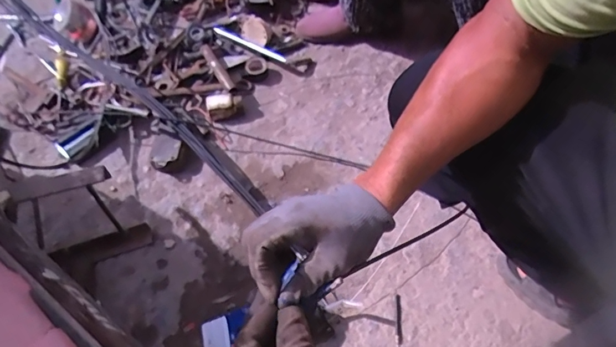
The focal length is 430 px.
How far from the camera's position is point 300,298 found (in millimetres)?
366

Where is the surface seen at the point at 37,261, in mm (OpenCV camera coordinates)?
(-230, 75, 370)

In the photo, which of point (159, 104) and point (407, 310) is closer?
point (407, 310)

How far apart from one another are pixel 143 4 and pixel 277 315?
1009mm

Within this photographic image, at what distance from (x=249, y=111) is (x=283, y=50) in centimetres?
20.7

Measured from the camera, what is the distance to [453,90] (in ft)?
1.338

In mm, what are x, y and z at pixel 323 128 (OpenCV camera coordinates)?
(31, -91, 885)

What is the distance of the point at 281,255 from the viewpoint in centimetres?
36.6

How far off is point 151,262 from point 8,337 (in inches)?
17.53

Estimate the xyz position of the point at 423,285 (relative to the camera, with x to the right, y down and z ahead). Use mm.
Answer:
(186, 181, 701)

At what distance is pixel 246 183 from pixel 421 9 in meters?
0.661

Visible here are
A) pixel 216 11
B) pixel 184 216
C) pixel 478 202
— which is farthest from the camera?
pixel 216 11

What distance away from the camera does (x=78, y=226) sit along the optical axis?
783 mm

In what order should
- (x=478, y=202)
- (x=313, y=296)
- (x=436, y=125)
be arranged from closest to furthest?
(x=313, y=296), (x=436, y=125), (x=478, y=202)

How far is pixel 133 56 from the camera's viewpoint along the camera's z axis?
3.272ft

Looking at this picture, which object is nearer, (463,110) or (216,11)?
(463,110)

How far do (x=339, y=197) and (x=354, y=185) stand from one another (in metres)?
0.024

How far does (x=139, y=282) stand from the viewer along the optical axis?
0.712 m

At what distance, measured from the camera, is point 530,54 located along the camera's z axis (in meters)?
0.401

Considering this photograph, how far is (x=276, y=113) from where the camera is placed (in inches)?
36.18

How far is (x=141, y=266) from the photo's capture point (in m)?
0.723

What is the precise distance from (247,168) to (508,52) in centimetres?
55.4

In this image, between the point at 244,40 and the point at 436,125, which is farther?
the point at 244,40
